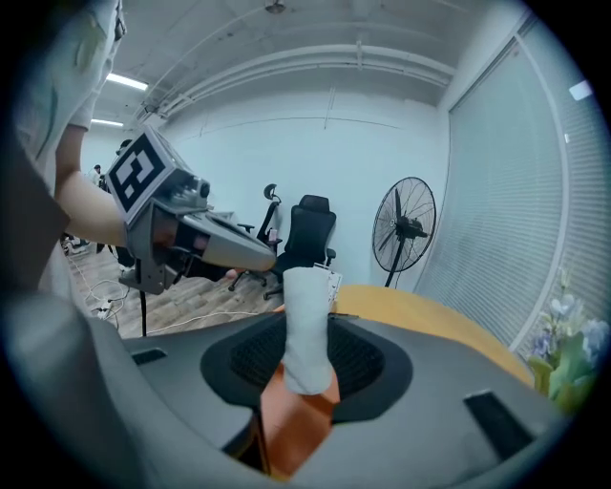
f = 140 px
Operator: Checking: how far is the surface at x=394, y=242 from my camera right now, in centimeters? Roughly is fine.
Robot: 115 centimeters
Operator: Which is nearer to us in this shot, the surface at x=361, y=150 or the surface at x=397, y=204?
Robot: The surface at x=397, y=204
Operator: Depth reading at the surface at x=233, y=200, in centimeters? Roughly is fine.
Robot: 207 centimeters
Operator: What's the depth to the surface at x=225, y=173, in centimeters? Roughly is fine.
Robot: 204 centimeters
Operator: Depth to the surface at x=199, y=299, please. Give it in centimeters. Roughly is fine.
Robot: 123 centimeters
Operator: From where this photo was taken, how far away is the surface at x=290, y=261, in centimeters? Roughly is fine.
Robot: 154 centimeters
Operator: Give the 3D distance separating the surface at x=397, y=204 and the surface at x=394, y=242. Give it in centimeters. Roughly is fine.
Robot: 33 centimeters
